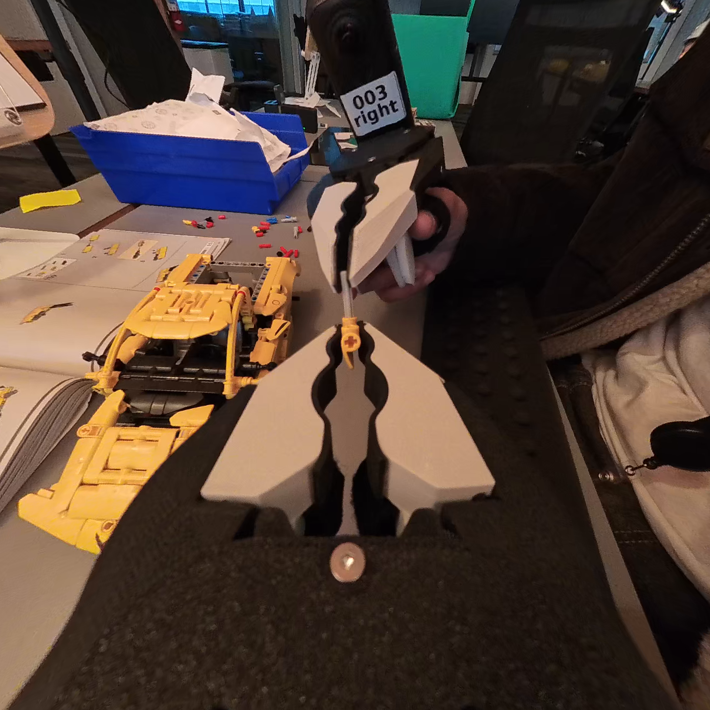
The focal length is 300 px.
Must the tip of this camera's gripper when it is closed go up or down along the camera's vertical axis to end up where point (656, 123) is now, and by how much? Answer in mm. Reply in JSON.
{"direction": "up", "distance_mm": 160}

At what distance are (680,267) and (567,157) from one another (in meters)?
0.896

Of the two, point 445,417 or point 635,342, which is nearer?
point 445,417

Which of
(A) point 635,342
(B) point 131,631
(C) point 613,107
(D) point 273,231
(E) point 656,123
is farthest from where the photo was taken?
(C) point 613,107

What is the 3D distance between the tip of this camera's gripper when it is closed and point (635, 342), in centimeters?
28.6

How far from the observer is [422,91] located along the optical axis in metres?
1.062

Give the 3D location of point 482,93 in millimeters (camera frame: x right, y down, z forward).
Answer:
(461, -945, 1074)

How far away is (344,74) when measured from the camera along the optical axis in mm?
190

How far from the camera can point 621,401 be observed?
0.259 metres

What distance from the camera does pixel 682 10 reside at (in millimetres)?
3218

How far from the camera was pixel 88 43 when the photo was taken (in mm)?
3213

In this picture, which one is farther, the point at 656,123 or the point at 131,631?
the point at 656,123

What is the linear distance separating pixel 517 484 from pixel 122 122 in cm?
66.7

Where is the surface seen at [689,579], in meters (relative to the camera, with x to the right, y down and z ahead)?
(0.208, 0.140, 0.185)

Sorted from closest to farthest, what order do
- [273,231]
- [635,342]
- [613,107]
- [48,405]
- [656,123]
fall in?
[48,405], [656,123], [635,342], [273,231], [613,107]

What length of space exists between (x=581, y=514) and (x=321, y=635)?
18.0 cm

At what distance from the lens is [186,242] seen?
0.411 metres

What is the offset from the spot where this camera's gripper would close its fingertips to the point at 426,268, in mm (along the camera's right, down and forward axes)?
(58, -56, 89)

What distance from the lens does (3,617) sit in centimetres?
14.7

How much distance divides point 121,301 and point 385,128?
288 mm

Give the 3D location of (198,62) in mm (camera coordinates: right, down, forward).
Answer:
(-1972, -3678, 3743)

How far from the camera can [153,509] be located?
0.200 ft

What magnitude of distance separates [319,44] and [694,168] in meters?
0.263

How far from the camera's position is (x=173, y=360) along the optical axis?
0.210 meters

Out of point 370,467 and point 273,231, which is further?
point 273,231

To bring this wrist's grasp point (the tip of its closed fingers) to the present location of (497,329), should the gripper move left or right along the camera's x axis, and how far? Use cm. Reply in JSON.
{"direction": "right", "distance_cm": 12.8}

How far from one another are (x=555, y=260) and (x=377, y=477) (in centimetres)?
32.0
